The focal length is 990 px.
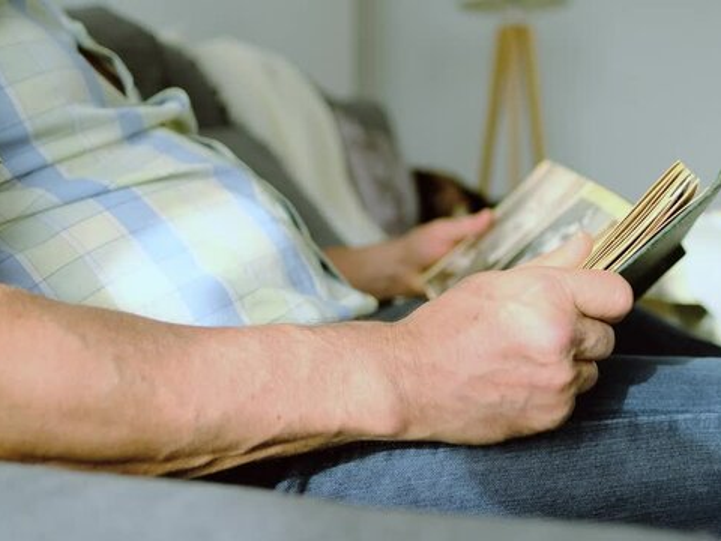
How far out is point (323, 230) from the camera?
1.51 meters

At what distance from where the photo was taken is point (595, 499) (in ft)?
2.08

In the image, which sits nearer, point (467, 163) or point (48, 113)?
point (48, 113)

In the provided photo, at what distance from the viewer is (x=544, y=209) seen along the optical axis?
1146mm

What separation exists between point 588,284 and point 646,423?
0.33 ft

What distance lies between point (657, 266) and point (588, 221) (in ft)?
0.70

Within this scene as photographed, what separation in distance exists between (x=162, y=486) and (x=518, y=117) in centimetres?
339

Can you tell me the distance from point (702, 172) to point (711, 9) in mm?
537

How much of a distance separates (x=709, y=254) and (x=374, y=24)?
2781 millimetres

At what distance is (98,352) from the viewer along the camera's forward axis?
0.55 meters

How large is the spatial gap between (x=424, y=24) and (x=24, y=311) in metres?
3.48

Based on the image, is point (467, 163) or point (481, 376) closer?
point (481, 376)

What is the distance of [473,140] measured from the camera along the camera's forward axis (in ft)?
12.7

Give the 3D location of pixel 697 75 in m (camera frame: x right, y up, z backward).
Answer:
(1.14, 0.66, -3.39)

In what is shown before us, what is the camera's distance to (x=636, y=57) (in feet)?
11.4

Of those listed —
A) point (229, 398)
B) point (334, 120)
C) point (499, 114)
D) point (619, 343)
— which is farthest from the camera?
point (499, 114)

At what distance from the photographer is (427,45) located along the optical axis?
3878mm

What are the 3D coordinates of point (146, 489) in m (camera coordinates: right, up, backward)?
(-0.09, -0.09, -0.41)

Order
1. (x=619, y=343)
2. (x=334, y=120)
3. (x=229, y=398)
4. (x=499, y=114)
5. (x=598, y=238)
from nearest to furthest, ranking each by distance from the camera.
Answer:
(x=229, y=398), (x=598, y=238), (x=619, y=343), (x=334, y=120), (x=499, y=114)

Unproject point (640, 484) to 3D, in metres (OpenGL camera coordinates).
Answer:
(0.18, -0.14, -0.64)

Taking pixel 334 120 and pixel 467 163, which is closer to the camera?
pixel 334 120

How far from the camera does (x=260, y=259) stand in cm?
84

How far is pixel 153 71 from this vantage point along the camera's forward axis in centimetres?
153
